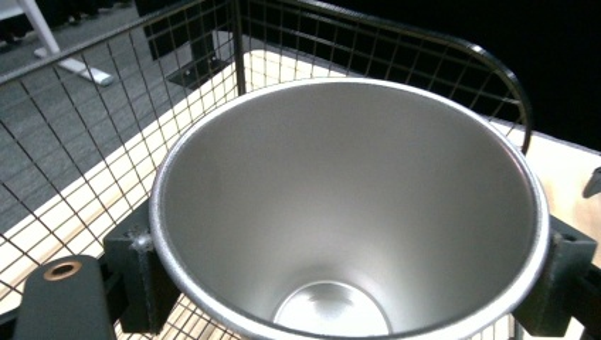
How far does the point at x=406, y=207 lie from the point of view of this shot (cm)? Around 9.7 cm.
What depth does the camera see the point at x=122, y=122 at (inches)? That's 45.8 in.
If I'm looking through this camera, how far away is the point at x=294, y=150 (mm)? The camera is 99 mm from the point at x=294, y=150.
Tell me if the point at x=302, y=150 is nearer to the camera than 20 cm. yes
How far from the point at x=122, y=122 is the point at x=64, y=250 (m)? roughly 1.075 m
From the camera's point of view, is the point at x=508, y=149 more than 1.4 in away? yes
